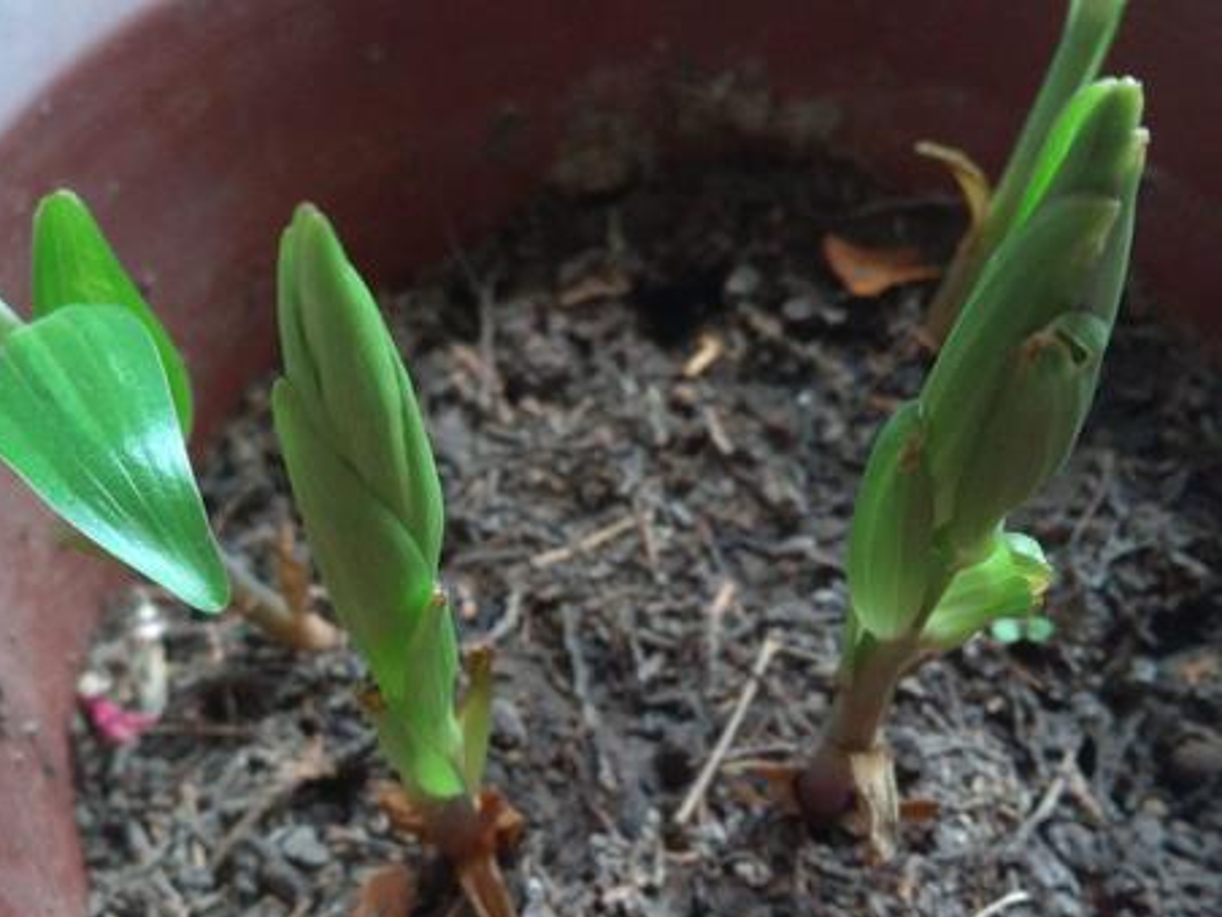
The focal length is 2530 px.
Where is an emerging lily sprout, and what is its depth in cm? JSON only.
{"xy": [387, 563], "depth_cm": 28.6}
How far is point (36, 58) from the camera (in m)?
0.347
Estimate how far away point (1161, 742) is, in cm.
36.1
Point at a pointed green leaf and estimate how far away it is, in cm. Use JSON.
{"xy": [355, 377], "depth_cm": 26.7}
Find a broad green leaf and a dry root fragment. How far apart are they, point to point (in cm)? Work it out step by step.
Broad green leaf: pixel (98, 442), depth ≈ 26.2 cm
Dry root fragment: pixel (482, 880), depth ≈ 33.5 cm
Gap in the image plane ≈ 6.9 cm
Depth gap = 33.5 - 26.2 = 7.3 cm
Distance = √(gap in the image plane² + depth gap²) = √(6.9² + 7.3²) = 10.0 cm
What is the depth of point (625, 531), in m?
0.386
